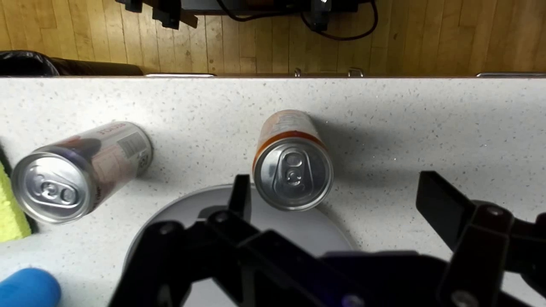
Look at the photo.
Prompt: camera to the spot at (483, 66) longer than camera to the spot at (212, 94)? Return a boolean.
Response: True

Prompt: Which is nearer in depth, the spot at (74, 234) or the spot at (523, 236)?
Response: The spot at (523, 236)

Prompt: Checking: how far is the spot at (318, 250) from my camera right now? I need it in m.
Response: 0.346 metres

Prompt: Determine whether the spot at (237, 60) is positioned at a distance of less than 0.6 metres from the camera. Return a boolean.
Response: False

